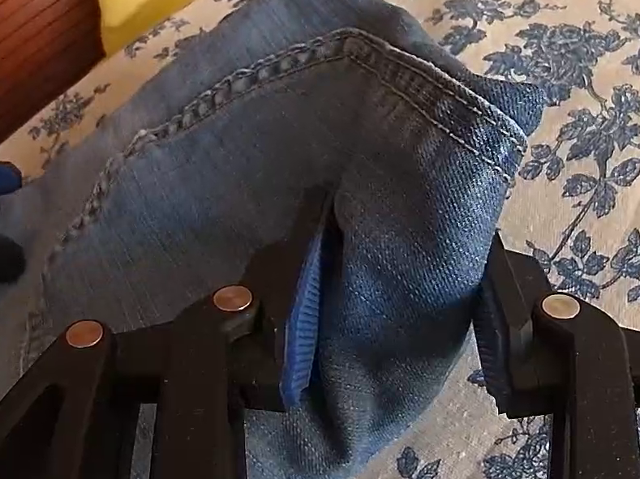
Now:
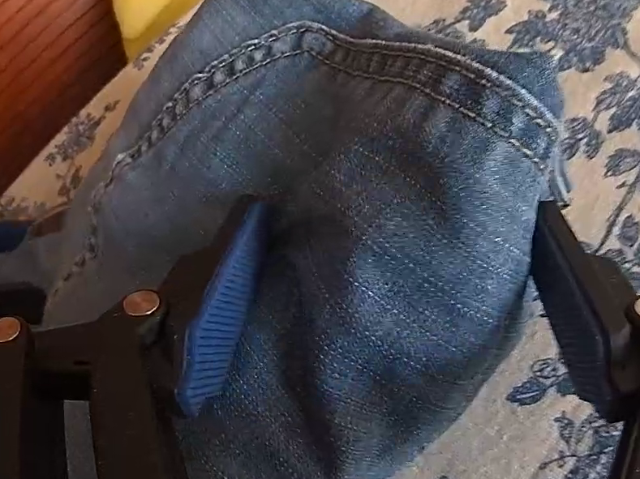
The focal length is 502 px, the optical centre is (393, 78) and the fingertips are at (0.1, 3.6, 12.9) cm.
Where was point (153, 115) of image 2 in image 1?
[187, 100]
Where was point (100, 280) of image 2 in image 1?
[103, 247]
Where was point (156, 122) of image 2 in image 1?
[189, 108]
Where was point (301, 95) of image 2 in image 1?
[339, 96]
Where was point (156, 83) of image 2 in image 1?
[191, 72]
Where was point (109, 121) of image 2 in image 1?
[100, 103]
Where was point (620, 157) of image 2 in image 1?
[577, 181]
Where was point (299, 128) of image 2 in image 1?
[335, 126]
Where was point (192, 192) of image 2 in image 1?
[225, 177]
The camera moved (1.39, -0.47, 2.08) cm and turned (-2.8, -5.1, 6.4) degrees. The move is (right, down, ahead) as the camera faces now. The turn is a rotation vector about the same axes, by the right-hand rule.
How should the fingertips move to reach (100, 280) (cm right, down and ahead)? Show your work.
In image 1: (103, 247)
Lens distortion: too large to triangulate
Estimated depth ≈ 12.4 cm
Right of the camera ≈ -8.9 cm
Down from the camera ≈ 6.1 cm
From the fingertips = (right, down, depth) - fingertips = (-8.9, 6.1, 12.4) - (0.1, 3.6, 12.9) = (-9.0, 2.5, -0.5) cm
If I closed now, would that point be between the fingertips? no
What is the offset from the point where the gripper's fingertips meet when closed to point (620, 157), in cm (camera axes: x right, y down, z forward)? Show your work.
In image 1: (577, 181)
Lens distortion: noticeable, but triangulation still works here
With the camera's turn undone = (577, 181) rotated by (2.8, 5.1, -6.4) degrees = (637, 135)
Disparity in y = 135 - 157 = -22 px
Pixels from centre = 135 - 78 = 57 px
Depth = (focal length * move down - pixels from centre * move ahead) / disparity = (502 * (-0.47) - 57 * 2.08) / (-22) = (-235.94 - 118.56) / (-22) = -354.5 / (-22) = 16.1 cm
Right of the camera ≈ 7.9 cm
Down from the camera ≈ 2.8 cm
From the fingertips = (right, down, depth) - fingertips = (7.9, 2.8, 16.1) - (0.1, 3.6, 12.9) = (7.8, -0.8, 3.2) cm
If I closed now, would that point be between the fingertips? no
